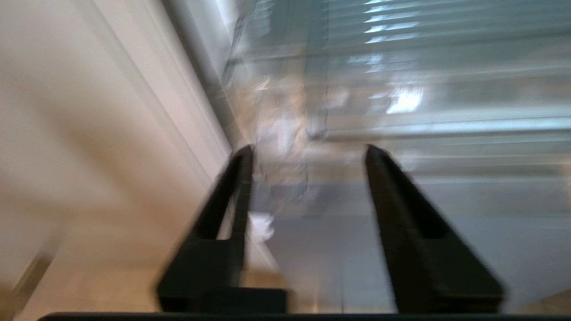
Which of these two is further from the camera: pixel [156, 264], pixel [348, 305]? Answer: pixel [156, 264]
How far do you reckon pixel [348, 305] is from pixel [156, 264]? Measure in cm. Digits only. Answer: 66.0
